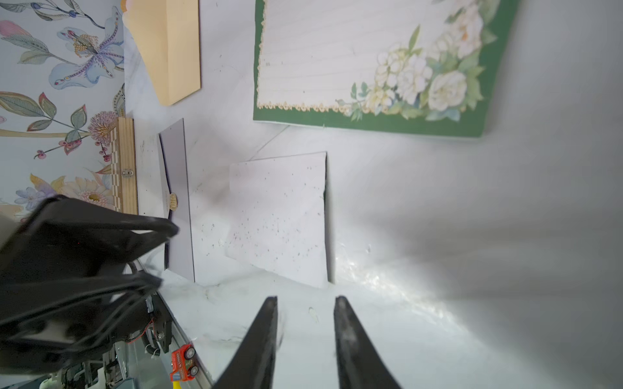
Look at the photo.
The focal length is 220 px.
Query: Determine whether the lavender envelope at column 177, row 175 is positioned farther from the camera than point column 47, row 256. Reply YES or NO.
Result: YES
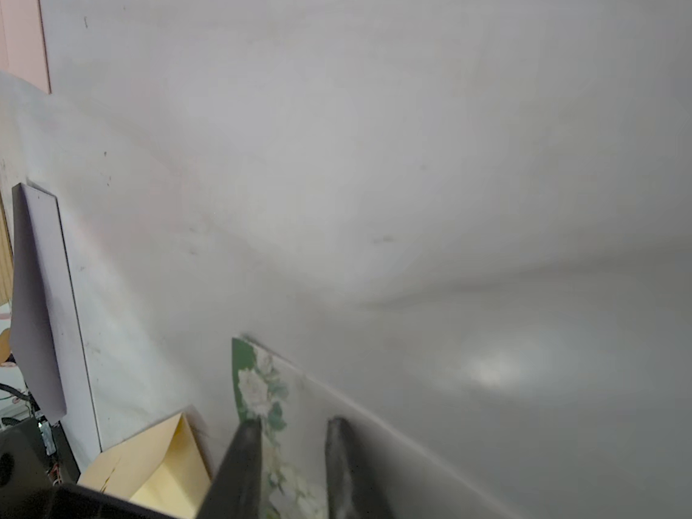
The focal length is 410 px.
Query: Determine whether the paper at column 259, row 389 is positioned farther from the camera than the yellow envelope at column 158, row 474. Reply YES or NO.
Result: NO
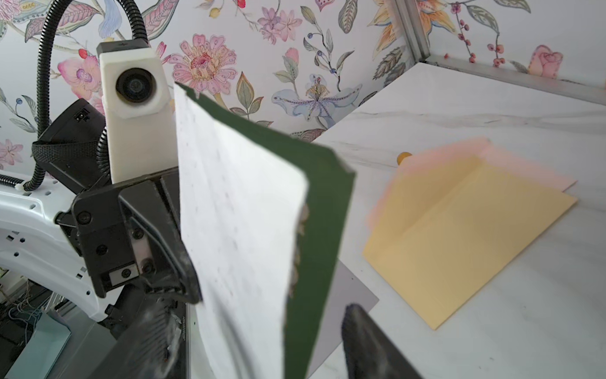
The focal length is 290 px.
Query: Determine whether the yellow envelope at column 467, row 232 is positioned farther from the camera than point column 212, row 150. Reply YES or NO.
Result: YES
